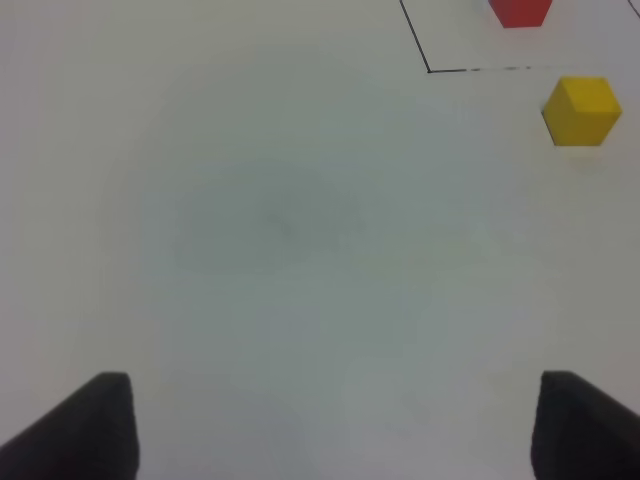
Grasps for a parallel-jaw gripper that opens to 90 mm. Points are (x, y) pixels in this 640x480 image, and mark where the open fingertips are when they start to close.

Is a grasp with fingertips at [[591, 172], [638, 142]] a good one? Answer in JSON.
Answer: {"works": false, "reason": "misses"}

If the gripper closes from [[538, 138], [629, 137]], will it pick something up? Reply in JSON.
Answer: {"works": true}

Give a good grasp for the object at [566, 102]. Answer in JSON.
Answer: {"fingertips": [[534, 125], [623, 130]]}

